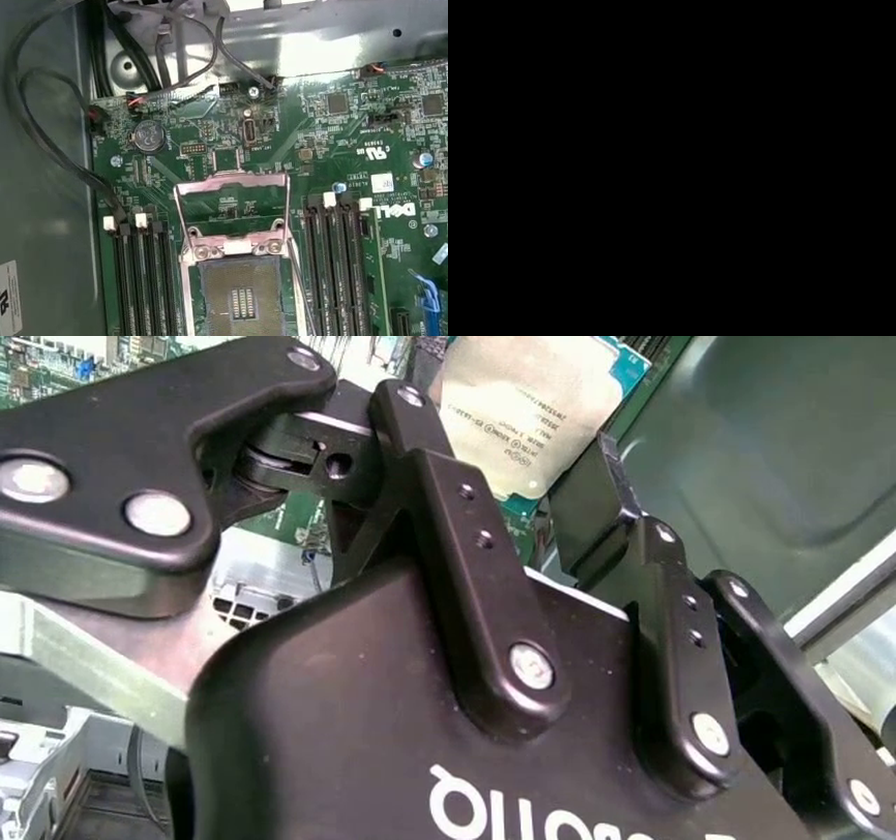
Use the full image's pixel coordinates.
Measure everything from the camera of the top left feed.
depth of the cpu cover seen at (x=235, y=242)
Answer: 10.1 inches
the camera and the point at (x=283, y=11) less than 20 inches apart?
Answer: yes
What depth would a depth sensor at the camera report for the point at (x=18, y=207)?
Answer: 6.9 inches
